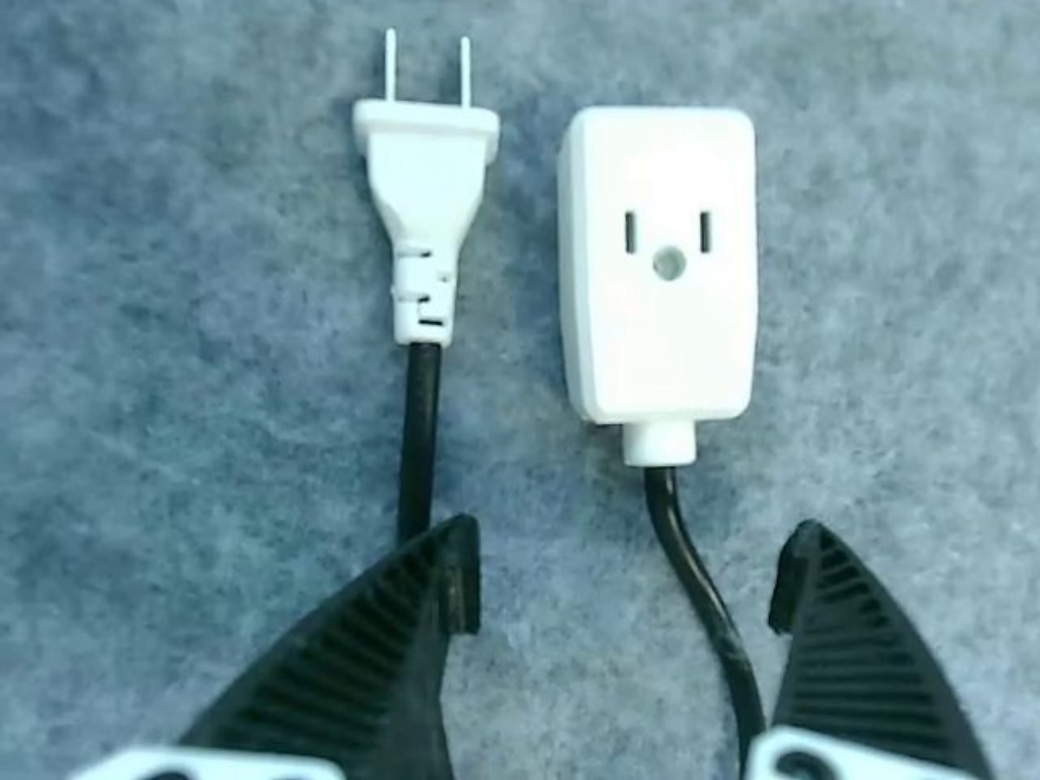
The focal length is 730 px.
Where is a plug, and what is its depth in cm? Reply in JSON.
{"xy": [658, 244], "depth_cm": 11.2}
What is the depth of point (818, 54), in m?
0.14
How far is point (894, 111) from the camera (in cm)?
13.9
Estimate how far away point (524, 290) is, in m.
0.13
